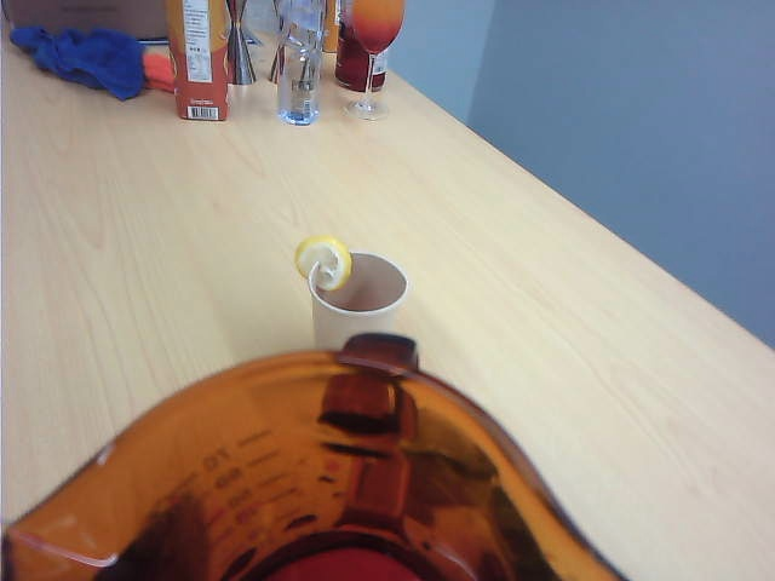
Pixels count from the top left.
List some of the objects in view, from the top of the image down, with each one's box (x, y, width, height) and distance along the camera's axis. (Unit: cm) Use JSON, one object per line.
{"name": "metal jigger", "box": [226, 0, 30, 85], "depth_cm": 91.2}
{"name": "clear glass bottle", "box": [277, 0, 49, 125], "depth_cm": 77.6}
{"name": "dark red bottle", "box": [335, 0, 53, 92], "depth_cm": 93.0}
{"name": "orange juice carton", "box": [166, 0, 62, 121], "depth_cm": 70.6}
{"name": "blue cloth", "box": [11, 27, 133, 73], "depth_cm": 84.0}
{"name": "orange cloth", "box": [143, 52, 31, 40], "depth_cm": 84.2}
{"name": "lemon slice", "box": [295, 235, 57, 55], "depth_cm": 41.8}
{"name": "white paper cup", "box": [308, 252, 101, 98], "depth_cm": 44.5}

